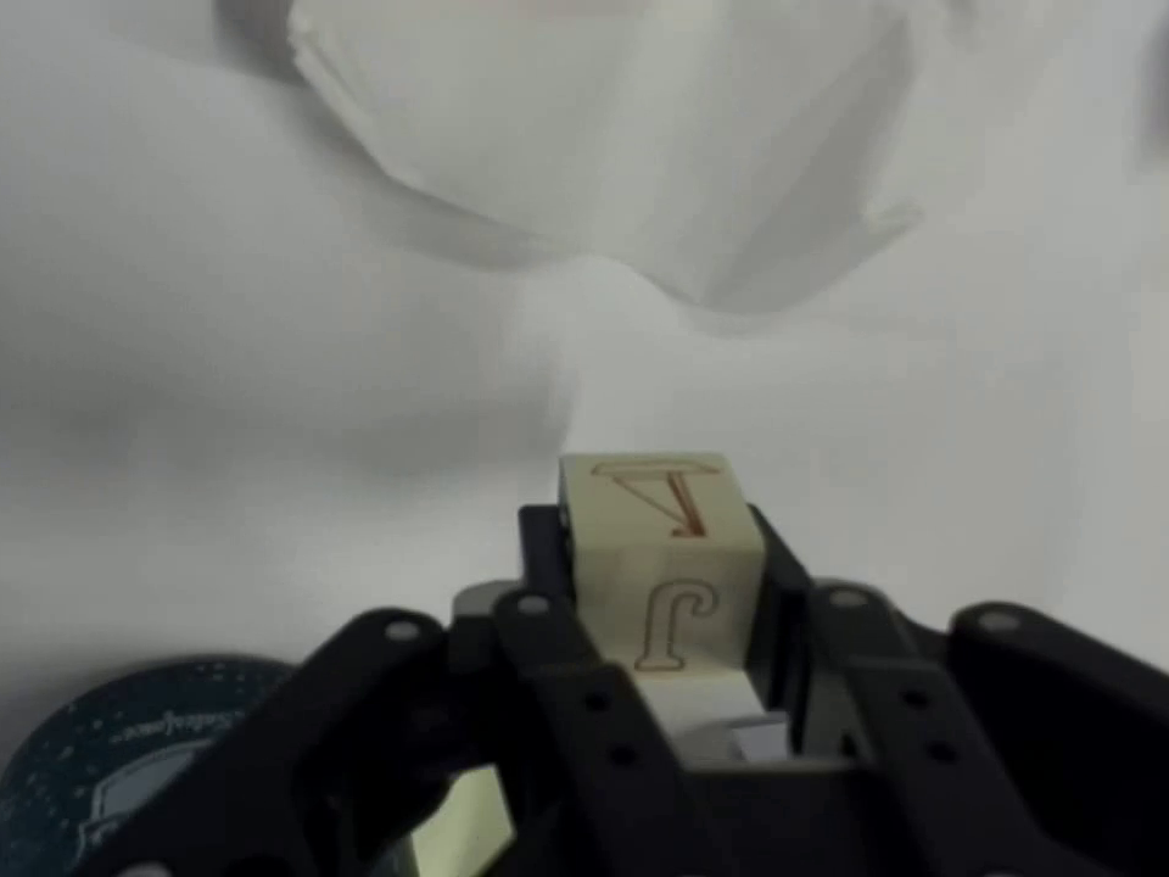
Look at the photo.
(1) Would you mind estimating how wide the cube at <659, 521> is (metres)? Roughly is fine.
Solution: I'd put it at 0.03 m.
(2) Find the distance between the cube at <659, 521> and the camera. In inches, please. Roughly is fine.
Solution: Somewhere near 6 in.
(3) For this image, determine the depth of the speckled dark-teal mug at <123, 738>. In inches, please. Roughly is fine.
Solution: Close to 7 in.
